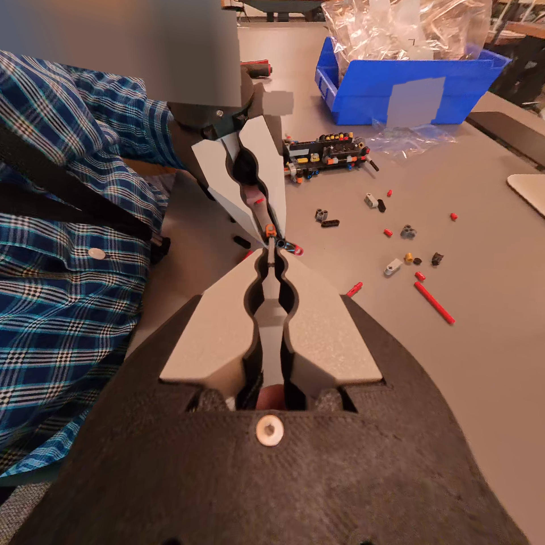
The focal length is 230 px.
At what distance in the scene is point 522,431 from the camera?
0.16 m

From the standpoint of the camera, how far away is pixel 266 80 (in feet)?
2.13

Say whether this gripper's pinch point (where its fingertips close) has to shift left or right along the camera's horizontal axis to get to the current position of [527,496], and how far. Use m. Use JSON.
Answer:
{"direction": "right", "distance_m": 0.157}

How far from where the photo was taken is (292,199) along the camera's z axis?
0.32m

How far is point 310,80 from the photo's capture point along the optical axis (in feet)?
2.14

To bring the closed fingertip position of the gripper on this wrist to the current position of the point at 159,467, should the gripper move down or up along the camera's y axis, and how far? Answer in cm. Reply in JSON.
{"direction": "down", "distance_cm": 5.2}

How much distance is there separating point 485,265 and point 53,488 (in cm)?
35.0

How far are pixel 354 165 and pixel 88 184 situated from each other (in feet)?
1.17

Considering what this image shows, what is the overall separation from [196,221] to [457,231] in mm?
327

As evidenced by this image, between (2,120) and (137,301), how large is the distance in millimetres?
146

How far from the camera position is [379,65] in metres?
0.38

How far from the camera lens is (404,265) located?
25.1 cm

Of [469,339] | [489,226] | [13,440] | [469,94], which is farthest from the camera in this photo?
[469,94]

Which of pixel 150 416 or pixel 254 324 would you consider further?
pixel 254 324

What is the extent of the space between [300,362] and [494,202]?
0.41m

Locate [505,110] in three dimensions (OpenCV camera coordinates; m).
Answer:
(0.538, -0.374, 0.529)

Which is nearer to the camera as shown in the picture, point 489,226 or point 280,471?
point 280,471

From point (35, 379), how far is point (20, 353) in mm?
19

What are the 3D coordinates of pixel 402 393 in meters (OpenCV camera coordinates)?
(0.034, 0.032, 0.060)

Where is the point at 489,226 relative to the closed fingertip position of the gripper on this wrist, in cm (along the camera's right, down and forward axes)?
(27.4, -4.3, 13.7)

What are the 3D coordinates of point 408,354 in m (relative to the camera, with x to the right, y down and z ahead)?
(0.042, 0.025, 0.071)

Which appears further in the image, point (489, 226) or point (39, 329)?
point (489, 226)

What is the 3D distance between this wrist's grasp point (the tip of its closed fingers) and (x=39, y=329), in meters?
0.16

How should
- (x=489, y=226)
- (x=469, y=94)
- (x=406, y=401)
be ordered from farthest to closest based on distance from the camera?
(x=469, y=94) > (x=489, y=226) > (x=406, y=401)

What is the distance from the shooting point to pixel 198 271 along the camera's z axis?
24.3cm

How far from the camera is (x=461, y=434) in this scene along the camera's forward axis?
53 millimetres

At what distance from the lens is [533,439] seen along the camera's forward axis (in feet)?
0.52
